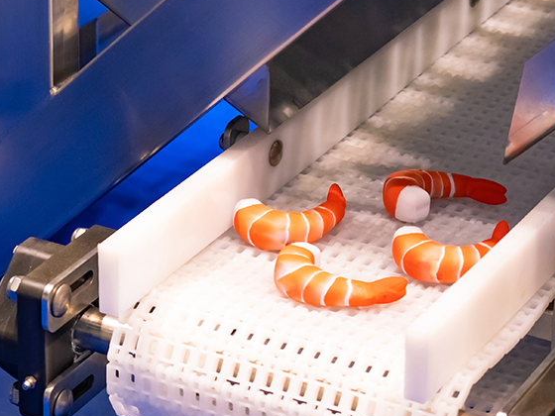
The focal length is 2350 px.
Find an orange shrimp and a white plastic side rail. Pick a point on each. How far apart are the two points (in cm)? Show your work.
Orange shrimp: pixel (329, 284), depth: about 133.8 cm
White plastic side rail: pixel (326, 119), depth: about 154.2 cm
Gap across the image: about 9.1 cm
Depth gap = 154.2 - 133.8 = 20.4 cm
Distance = sqrt(gap across the image^2 + depth gap^2) = sqrt(9.1^2 + 20.4^2) = 22.3 cm
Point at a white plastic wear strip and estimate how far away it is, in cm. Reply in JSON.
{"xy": [526, 256], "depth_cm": 130.8}
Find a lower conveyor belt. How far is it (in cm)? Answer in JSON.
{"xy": [356, 354], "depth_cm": 129.6}
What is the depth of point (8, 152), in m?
1.438
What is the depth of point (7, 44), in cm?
141.3
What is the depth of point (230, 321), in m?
1.332
